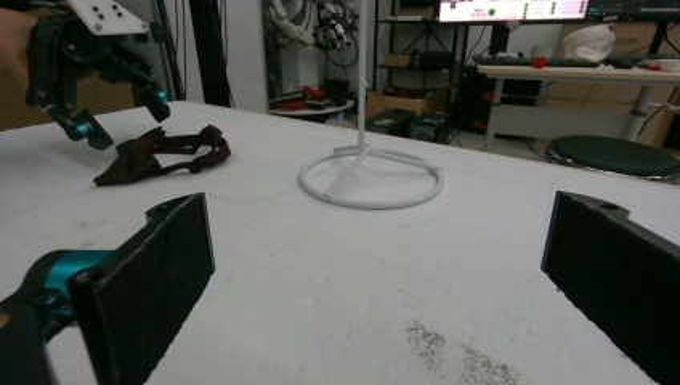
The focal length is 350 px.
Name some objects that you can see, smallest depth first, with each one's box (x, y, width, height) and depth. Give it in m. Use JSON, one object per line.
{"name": "white desk", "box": [0, 103, 680, 282], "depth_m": 0.198}
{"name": "dark brown fabric strap", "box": [95, 125, 136, 61], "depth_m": 0.333}
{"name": "dark green round stool", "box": [545, 135, 135, 48], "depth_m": 0.994}
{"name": "black keyboard", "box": [473, 56, 127, 11], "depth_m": 1.438}
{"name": "white desk", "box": [478, 66, 202, 83], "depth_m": 1.713}
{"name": "cardboard box", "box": [366, 83, 86, 36], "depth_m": 2.697}
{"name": "cardboard box", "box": [383, 55, 29, 12], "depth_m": 3.186}
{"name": "black metal shelf", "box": [372, 0, 96, 90], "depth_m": 3.218}

